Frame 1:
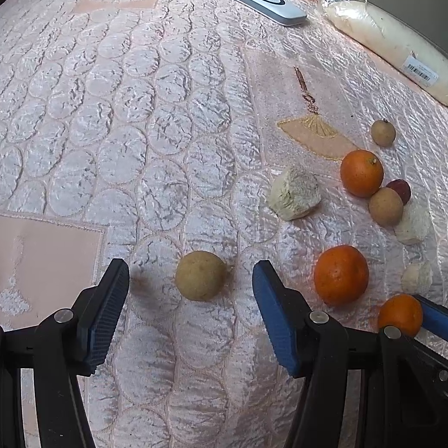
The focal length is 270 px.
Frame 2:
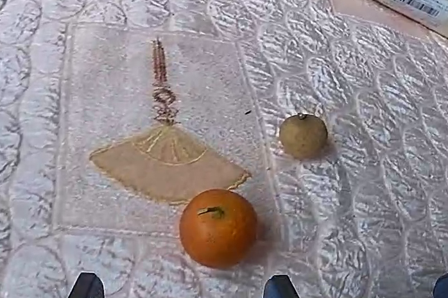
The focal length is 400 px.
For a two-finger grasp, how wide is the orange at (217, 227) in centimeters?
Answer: 3.1
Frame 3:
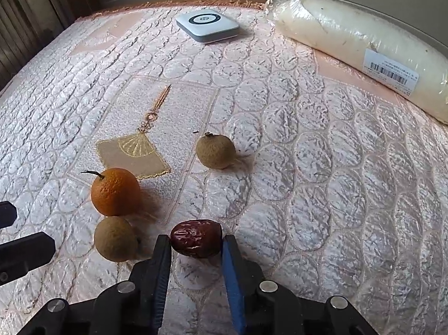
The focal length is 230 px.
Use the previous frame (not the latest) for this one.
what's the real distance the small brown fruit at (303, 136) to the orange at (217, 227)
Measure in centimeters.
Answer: 7.1
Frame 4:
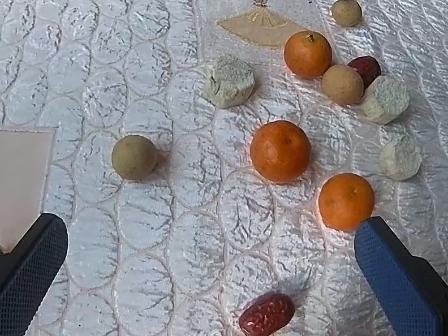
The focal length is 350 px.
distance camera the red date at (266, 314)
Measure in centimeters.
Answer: 14.9
